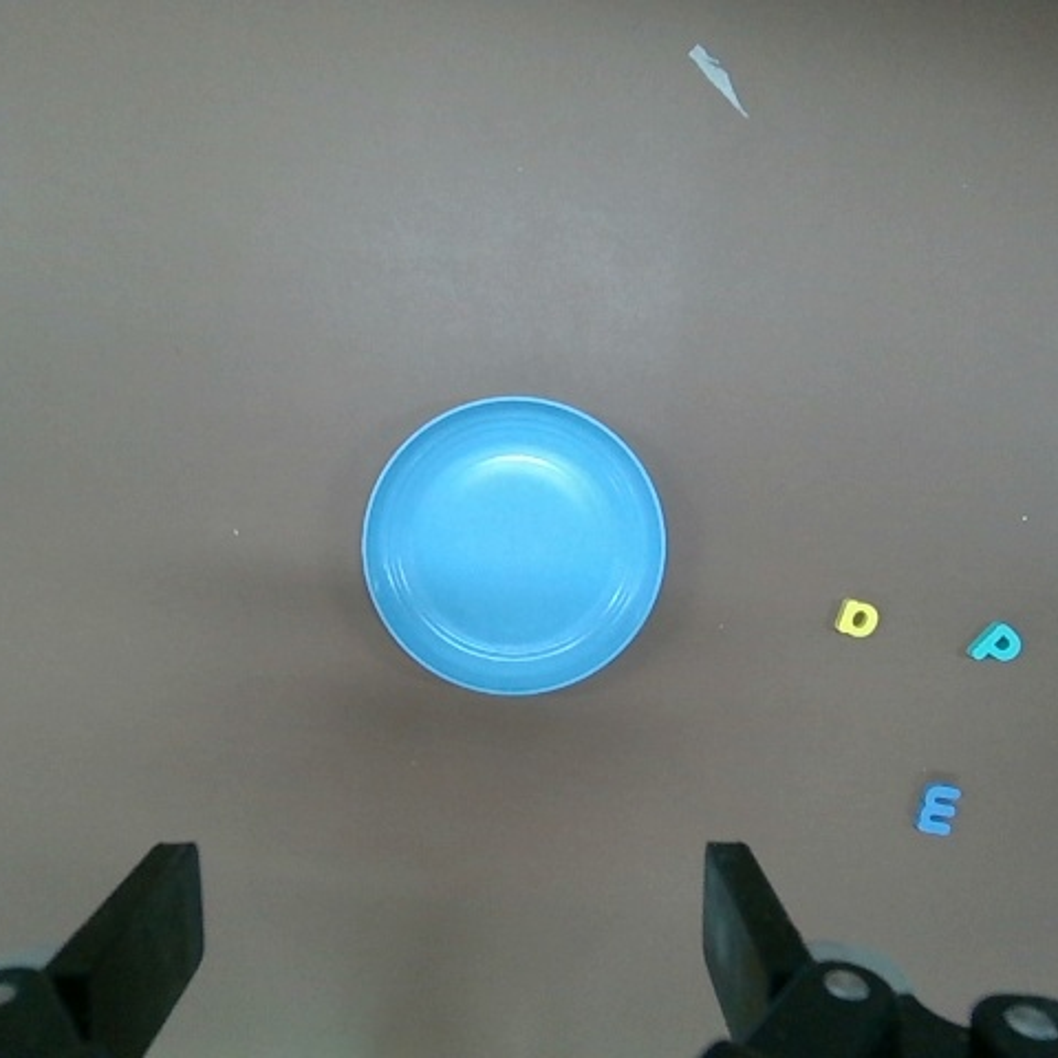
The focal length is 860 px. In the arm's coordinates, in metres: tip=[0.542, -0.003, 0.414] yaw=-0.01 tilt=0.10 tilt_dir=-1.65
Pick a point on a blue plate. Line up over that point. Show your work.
Blue plate: at (514, 519)
Spot straight below the gripper: (498, 519)
Gap right in the picture ~ 0.011 m
Gap up in the picture ~ 0.000 m
Picture right, in the arm's axes = (cos(yaw), sin(yaw)) = (cos(-0.01), sin(-0.01)) = (1.000, -0.010)
Picture up, in the arm's axes = (-sin(yaw), cos(yaw)) = (0.010, 1.000)
Move = gap right * picture right + gap up * picture up = 0.011 * (1.000, -0.010) + 0.000 * (0.010, 1.000) = (0.011, 0.000) m
Goal = tip + move = (0.542, -0.003) + (0.011, 0.000) = (0.553, -0.003) m
Distance to move = sqrt(0.011**2 + 0.000**2) = 0.011 m
Lined up before the move (within 0.02 m)? 0.011 < 0.02, so yes
